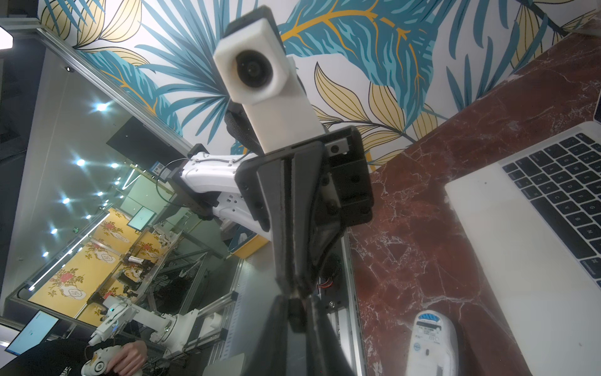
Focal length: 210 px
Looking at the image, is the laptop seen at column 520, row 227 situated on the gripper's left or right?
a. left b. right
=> b
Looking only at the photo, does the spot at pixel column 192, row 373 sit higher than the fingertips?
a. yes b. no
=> b
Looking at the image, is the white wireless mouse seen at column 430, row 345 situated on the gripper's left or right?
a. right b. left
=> a
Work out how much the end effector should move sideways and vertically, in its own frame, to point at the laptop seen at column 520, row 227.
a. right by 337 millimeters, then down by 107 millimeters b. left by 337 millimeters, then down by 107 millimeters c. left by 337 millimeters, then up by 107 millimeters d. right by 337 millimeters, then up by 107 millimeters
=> a
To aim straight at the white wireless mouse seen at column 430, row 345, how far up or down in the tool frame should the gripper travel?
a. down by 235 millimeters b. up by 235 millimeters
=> a
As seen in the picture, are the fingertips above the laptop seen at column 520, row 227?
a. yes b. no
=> b
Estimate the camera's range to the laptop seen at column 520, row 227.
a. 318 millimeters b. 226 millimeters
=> a
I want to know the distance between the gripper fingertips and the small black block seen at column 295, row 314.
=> 10 millimeters
